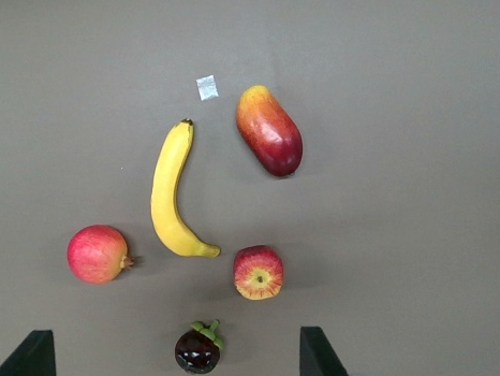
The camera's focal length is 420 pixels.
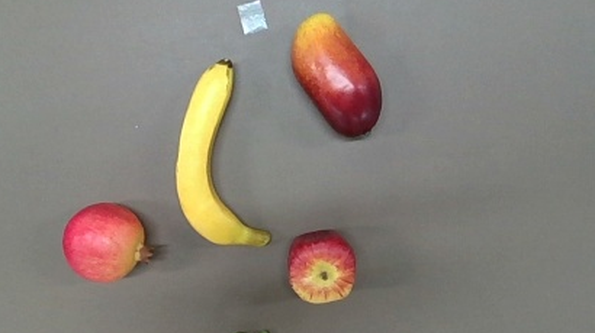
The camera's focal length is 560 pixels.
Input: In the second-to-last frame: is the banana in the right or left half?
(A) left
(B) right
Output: (A)
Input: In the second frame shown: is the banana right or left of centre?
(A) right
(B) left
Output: (B)
